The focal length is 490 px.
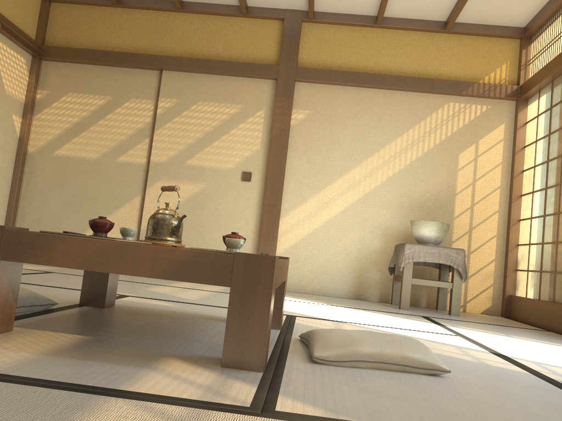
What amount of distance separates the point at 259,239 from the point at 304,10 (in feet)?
8.21

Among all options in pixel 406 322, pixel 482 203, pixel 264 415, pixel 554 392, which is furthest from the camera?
pixel 482 203

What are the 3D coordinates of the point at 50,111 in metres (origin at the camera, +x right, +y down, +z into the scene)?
(-2.56, -1.10, 5.39)

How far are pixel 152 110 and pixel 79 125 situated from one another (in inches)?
32.3

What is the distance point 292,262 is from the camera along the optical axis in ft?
16.5

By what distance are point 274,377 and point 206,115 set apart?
4.20 m

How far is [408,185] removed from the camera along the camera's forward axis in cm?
505

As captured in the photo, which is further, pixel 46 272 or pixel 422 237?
pixel 422 237

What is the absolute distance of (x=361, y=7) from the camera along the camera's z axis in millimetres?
5034

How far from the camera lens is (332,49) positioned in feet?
17.2

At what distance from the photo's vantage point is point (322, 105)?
518 cm

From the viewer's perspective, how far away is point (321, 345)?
1747 millimetres

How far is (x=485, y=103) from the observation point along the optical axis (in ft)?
16.7

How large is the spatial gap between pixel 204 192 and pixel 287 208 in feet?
2.97

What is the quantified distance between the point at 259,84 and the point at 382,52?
1352 millimetres

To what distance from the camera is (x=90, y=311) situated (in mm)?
2262

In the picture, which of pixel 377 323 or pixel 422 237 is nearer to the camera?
pixel 377 323

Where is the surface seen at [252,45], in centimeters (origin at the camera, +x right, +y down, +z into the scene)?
(-31, -180, 530)

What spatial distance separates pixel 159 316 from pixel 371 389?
4.10 feet

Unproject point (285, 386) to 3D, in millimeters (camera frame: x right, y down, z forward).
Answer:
(11, 482, 1330)

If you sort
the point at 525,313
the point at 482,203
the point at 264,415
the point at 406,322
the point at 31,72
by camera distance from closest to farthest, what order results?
1. the point at 264,415
2. the point at 406,322
3. the point at 525,313
4. the point at 482,203
5. the point at 31,72

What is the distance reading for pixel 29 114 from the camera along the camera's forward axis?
5.31 metres

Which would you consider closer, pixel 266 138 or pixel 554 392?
pixel 554 392
